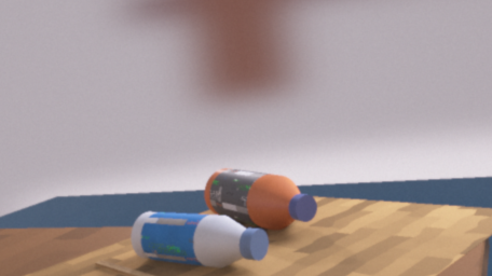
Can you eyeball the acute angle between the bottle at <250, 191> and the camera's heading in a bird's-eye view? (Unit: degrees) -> 32
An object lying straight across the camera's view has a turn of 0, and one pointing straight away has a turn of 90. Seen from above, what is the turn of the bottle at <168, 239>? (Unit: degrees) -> 36
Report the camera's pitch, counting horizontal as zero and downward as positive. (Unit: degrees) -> 6
